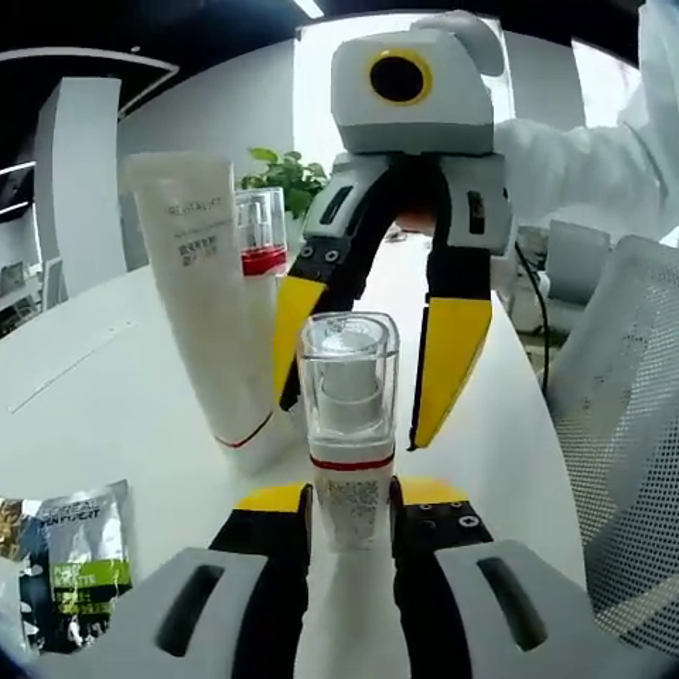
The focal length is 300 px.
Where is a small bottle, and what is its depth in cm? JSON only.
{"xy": [348, 410], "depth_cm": 7.9}
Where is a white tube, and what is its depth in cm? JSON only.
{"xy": [210, 311], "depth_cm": 12.4}
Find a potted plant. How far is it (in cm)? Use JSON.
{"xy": [280, 173], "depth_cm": 79.9}
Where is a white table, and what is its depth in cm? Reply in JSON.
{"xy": [103, 382], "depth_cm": 26.0}
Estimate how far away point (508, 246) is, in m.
0.095
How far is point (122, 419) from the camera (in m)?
0.210
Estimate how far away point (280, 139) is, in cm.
204.9
